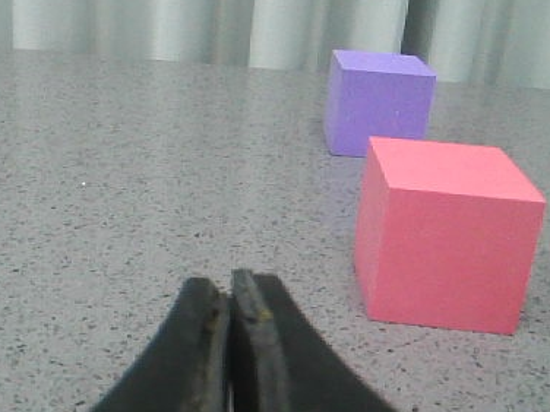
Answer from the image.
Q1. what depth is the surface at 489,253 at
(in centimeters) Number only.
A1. 28.9

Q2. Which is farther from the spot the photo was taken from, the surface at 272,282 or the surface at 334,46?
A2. surface at 334,46

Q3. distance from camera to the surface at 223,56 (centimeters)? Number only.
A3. 71.4

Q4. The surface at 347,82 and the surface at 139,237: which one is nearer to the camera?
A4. surface at 139,237

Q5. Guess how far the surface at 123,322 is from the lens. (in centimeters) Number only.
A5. 28.2

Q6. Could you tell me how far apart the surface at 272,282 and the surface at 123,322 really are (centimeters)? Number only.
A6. 17.8

